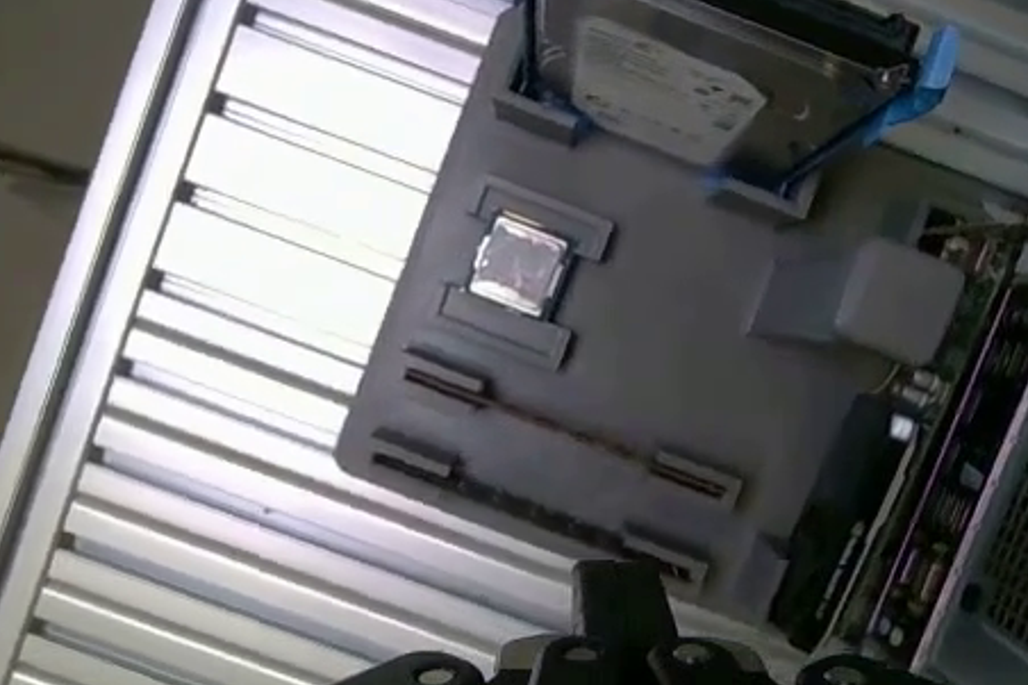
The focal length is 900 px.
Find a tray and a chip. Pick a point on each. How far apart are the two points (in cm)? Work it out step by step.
Tray: pixel (733, 397), depth: about 37.3 cm
Chip: pixel (515, 269), depth: about 35.9 cm
Gap across the image: about 10.4 cm
Depth gap = 37.3 - 35.9 = 1.4 cm
Straight-line distance = sqrt(gap across the image^2 + depth gap^2) = sqrt(10.4^2 + 1.4^2) = 10.5 cm
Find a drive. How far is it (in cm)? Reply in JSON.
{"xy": [722, 71], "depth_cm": 25.3}
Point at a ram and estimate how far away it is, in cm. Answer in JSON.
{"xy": [601, 442], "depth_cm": 37.1}
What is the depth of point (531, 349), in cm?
36.3
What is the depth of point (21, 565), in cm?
38.1
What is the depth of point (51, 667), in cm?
38.6
